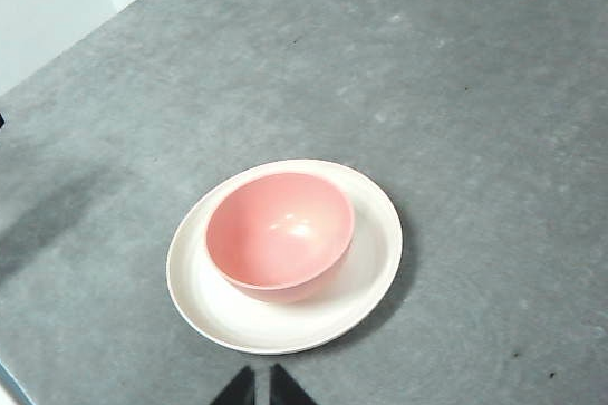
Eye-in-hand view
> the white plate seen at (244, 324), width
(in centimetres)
Approximately 20.0cm.
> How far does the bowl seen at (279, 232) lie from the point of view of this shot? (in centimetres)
Approximately 43.9cm.
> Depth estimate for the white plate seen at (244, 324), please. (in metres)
Approximately 0.406m.
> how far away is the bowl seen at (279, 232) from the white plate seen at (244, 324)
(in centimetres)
Approximately 8.8cm.
